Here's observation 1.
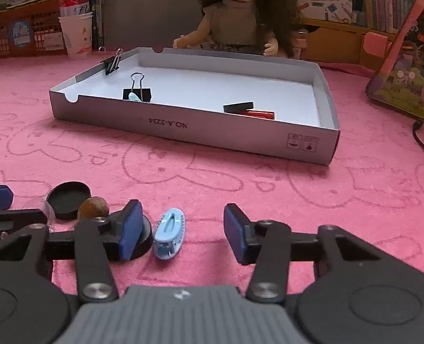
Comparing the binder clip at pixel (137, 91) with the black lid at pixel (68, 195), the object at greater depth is the binder clip.
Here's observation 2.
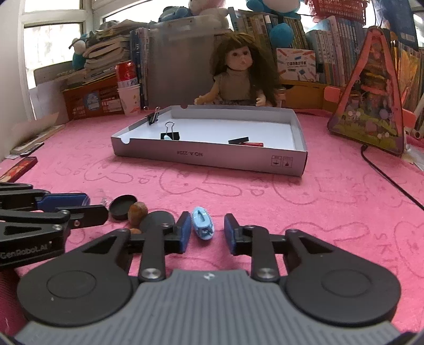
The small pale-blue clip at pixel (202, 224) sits 152 mm from the camera.
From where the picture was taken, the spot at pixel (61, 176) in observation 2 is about 269 mm away.
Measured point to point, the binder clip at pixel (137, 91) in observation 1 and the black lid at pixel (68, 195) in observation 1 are 176 mm apart.
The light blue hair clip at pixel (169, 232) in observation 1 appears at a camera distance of 165 mm.
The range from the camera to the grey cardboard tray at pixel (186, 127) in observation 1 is 256 mm.
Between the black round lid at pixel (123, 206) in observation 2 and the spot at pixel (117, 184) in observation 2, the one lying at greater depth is the spot at pixel (117, 184) in observation 2.
